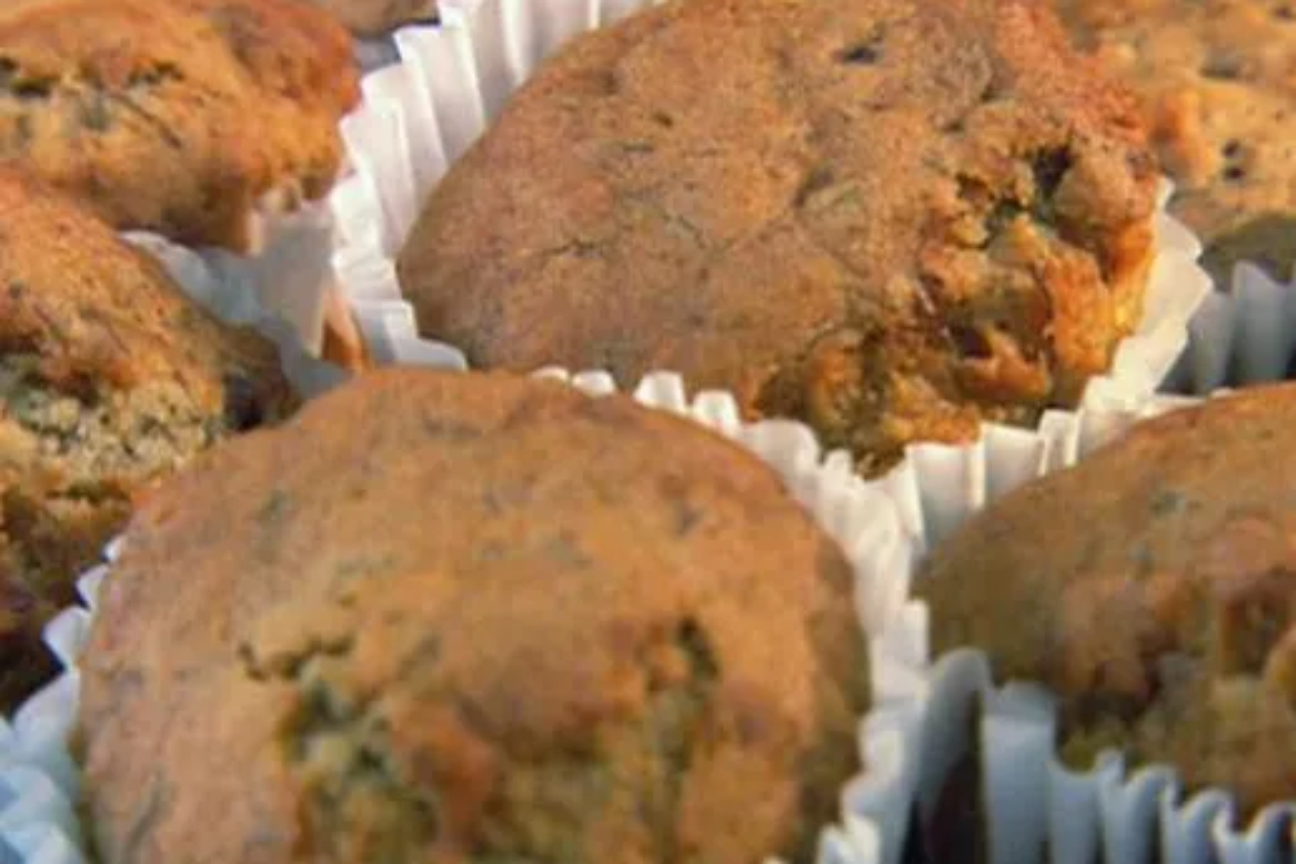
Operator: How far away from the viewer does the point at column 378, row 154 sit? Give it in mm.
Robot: 328 mm
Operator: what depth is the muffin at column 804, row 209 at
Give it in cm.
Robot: 29.6 cm
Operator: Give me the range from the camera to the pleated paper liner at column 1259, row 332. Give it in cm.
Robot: 33.7 cm
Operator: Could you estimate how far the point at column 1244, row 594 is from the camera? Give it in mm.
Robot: 257 mm
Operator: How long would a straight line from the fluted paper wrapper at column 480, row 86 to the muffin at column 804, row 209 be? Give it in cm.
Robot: 6.0 cm
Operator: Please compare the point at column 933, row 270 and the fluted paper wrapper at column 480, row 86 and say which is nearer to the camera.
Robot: the point at column 933, row 270
